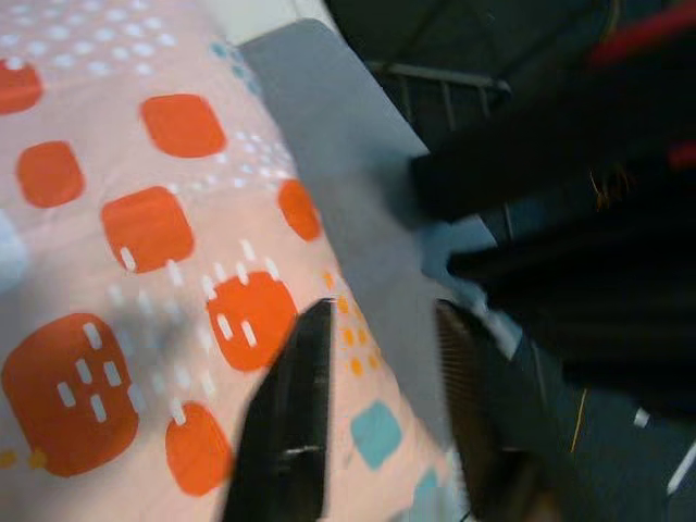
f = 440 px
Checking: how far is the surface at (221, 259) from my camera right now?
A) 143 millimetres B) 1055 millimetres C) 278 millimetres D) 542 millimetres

C

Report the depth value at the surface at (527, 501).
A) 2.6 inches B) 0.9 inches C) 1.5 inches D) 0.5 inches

A

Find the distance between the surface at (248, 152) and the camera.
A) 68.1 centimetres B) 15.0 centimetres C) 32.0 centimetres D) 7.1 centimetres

C

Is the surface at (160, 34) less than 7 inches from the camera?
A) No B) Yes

A

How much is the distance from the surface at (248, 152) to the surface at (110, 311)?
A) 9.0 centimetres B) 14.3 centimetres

B

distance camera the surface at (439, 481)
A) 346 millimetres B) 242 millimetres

A

